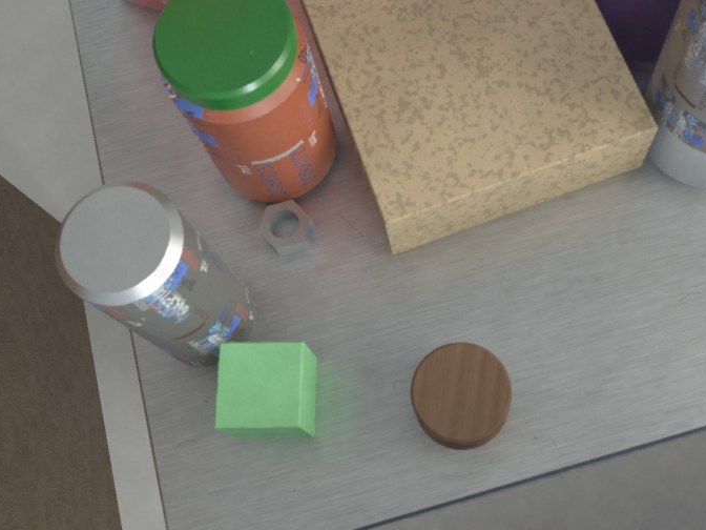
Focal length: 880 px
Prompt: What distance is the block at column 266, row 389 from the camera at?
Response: Approximately 42.3 cm.

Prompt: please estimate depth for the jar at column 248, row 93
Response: Approximately 38.4 cm.

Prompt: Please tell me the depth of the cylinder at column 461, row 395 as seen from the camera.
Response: Approximately 41.6 cm.

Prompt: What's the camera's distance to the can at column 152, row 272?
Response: Approximately 34.8 cm.

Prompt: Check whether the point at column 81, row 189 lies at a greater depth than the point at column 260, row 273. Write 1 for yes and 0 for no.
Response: 1

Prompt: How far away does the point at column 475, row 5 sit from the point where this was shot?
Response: Approximately 46.4 cm.

